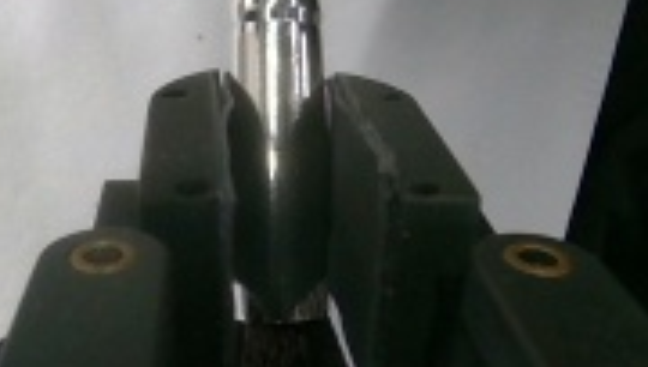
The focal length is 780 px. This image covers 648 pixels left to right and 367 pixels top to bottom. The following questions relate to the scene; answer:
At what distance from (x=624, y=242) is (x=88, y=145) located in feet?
0.523

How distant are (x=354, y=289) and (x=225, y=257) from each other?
17mm

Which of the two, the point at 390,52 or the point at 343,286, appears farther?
the point at 390,52

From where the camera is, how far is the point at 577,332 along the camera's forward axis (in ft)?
0.226

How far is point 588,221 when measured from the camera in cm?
22.8

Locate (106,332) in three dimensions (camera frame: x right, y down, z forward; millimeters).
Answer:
(-19, 13, 64)

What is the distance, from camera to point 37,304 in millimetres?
67

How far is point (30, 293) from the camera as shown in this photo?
69 millimetres

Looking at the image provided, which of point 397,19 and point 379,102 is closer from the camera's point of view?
point 379,102

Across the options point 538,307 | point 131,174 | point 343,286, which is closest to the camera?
point 538,307

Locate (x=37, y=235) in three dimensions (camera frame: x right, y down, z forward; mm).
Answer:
(-51, 9, 134)

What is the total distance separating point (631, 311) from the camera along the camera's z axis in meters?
0.072

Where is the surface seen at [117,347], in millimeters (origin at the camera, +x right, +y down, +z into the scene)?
(-17, 14, 63)

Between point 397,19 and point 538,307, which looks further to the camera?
point 397,19

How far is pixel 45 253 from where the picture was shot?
0.074 meters

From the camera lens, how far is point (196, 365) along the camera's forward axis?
0.083 m

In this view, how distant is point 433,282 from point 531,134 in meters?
0.097

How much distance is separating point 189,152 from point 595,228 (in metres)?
0.169

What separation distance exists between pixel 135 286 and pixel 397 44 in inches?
4.27

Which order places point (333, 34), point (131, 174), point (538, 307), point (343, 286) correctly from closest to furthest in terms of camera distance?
point (538, 307) < point (343, 286) < point (131, 174) < point (333, 34)

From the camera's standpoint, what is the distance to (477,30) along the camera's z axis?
0.174 metres

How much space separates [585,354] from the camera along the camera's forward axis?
0.066m
